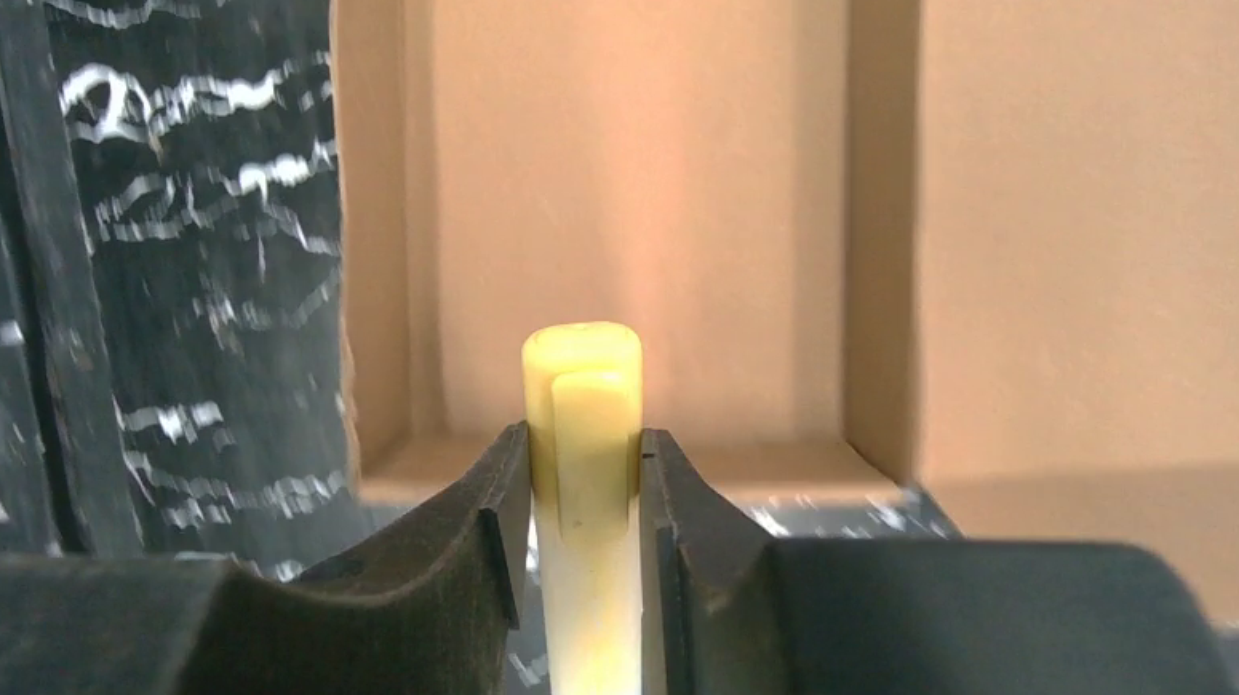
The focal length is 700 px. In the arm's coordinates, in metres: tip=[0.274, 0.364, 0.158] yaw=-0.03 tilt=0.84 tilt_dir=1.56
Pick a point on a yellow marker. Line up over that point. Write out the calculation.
Yellow marker: at (581, 357)
Going straight down, the gripper lands at: (586, 442)
Error right in the image ≈ 0.000 m
Error up in the image ≈ 0.019 m
Image right, in the arm's axes = (cos(yaw), sin(yaw)) = (cos(-0.03), sin(-0.03)) = (1.000, -0.030)
Image up, in the arm's axes = (-sin(yaw), cos(yaw)) = (0.030, 1.000)
Move = error right × image right + error up × image up = 0.000 × (1.000, -0.030) + 0.019 × (0.030, 1.000) = (0.001, 0.019) m
Target = tip + move = (0.274, 0.364) + (0.001, 0.019) = (0.275, 0.383) m
Length of the move = √(0.001² + 0.019²) = 0.019 m
Lined up to begin with (within 0.02 m)? 0.019 < 0.02, so yes
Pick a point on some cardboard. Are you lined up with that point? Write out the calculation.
Cardboard: at (916, 192)
Going straight down, the gripper lands at: (586, 442)
Error right in the image ≈ 0.101 m
Error up in the image ≈ 0.068 m
Image right, in the arm's axes = (cos(yaw), sin(yaw)) = (cos(-0.03), sin(-0.03)) = (1.000, -0.030)
Image up, in the arm's axes = (-sin(yaw), cos(yaw)) = (0.030, 1.000)
Move = error right × image right + error up × image up = 0.101 × (1.000, -0.030) + 0.068 × (0.030, 1.000) = (0.103, 0.065) m
Target = tip + move = (0.274, 0.364) + (0.103, 0.065) = (0.377, 0.429) m
Length of the move = √(0.103² + 0.065²) = 0.122 m
Lined up (within 0.02 m)? 0.122 ≥ 0.02, so no
